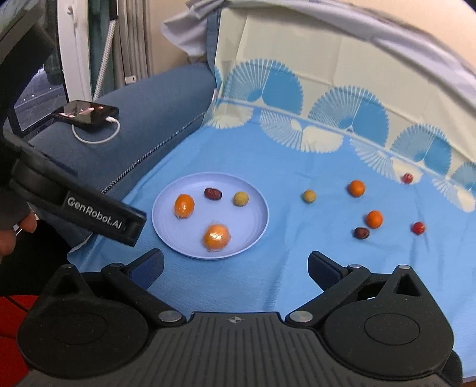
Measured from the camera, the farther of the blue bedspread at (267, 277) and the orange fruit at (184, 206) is the orange fruit.
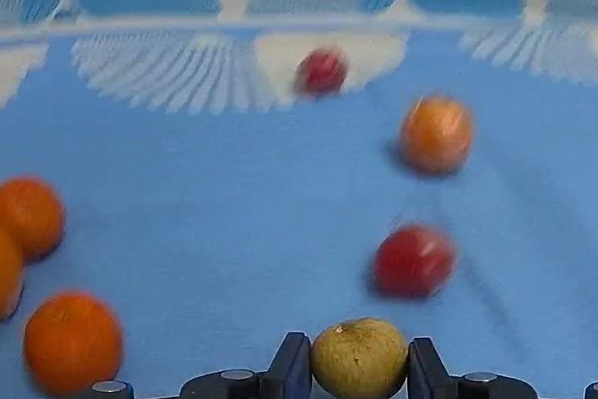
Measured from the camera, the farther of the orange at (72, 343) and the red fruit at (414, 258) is the red fruit.
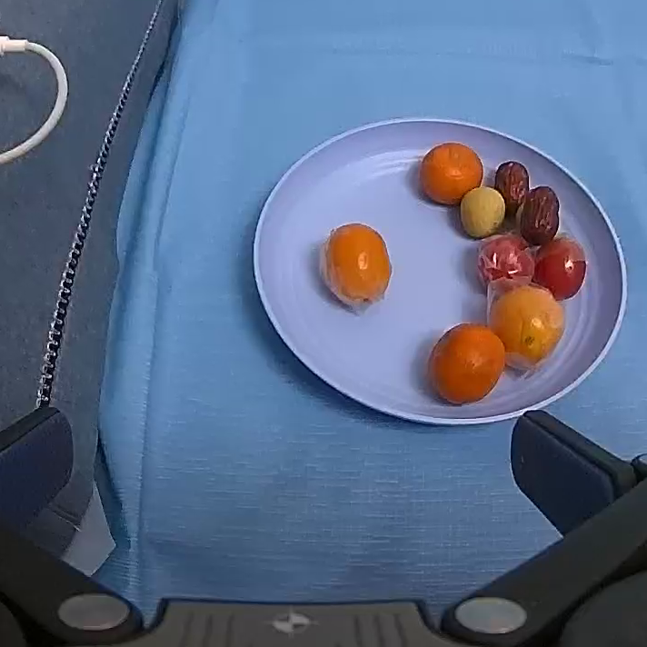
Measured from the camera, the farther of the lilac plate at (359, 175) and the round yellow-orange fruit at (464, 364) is the lilac plate.
